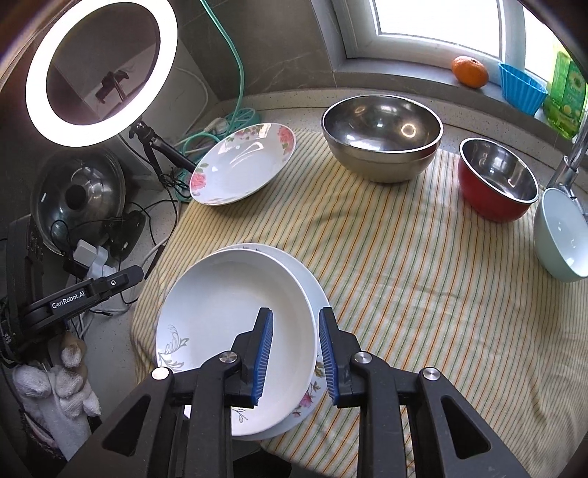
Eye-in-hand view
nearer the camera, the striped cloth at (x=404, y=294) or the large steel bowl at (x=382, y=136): The striped cloth
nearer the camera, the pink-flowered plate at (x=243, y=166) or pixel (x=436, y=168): Pixel (x=436, y=168)
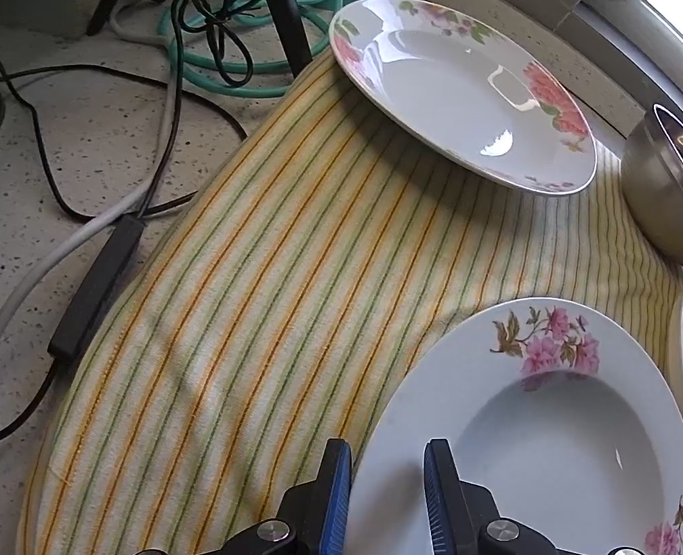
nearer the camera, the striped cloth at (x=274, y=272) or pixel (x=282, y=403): Pixel (x=282, y=403)
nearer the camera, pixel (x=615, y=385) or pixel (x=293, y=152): Pixel (x=615, y=385)
